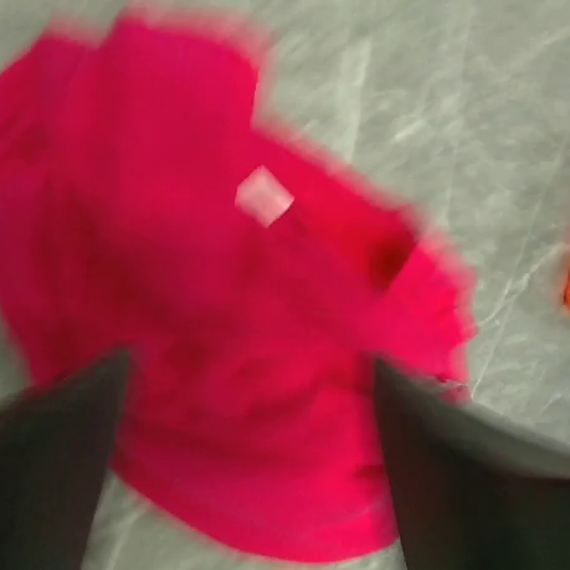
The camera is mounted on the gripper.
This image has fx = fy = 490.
- Is the red cloth @ 118,143 right of the gripper or left of it?
- That's left.
- Along the approach axis only, how far from the fingertips to the red cloth @ 118,143?
- Around 8.6 centimeters forward.
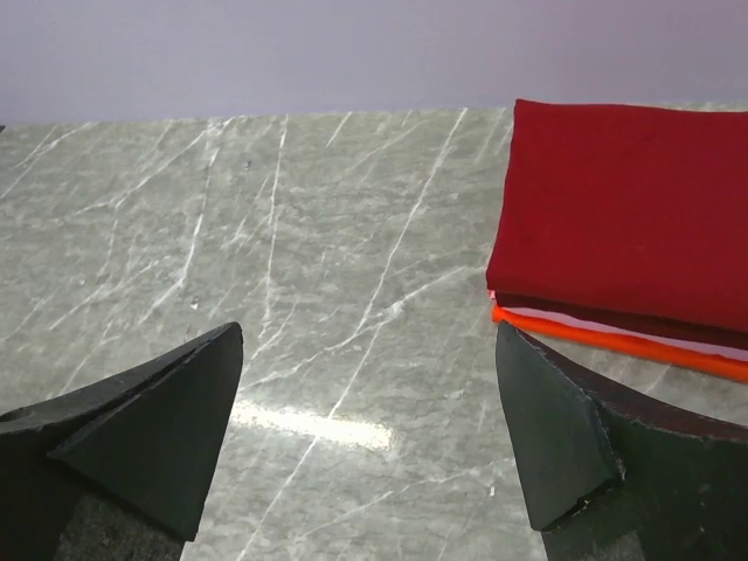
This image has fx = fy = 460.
- Is the red cloth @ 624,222 right of the gripper or left of it?
- That's right.
- Along the approach axis only, how far from the fingertips to the red cloth?
- Around 17.9 centimeters forward.
